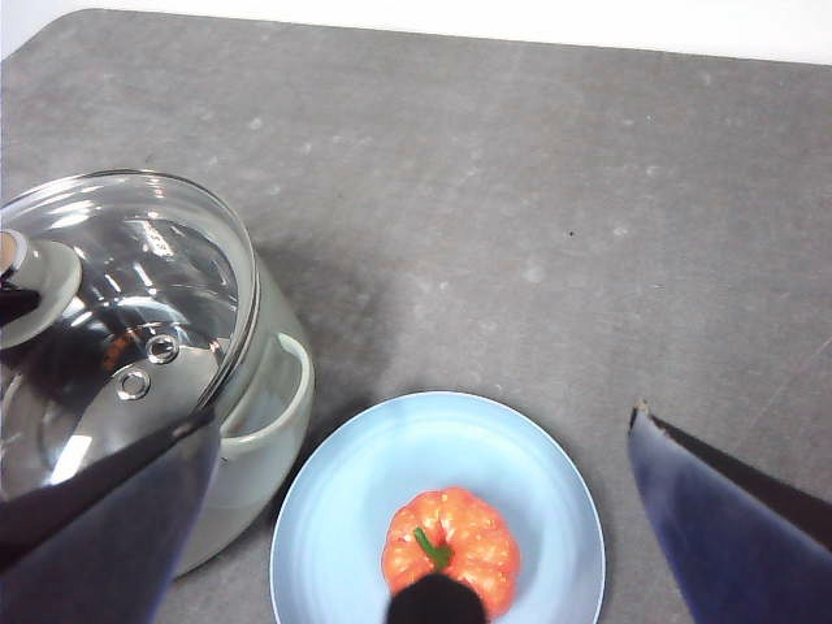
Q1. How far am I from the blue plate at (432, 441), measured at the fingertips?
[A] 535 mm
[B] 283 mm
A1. B

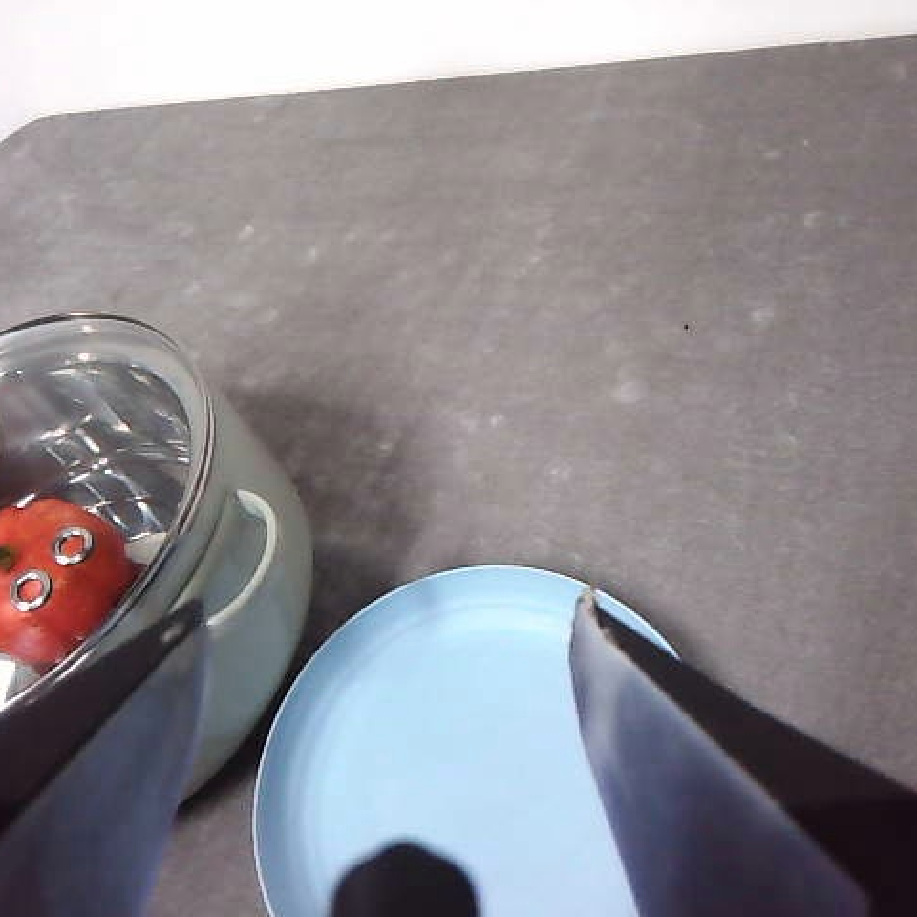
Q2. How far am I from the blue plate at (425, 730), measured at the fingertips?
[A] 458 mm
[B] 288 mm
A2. B

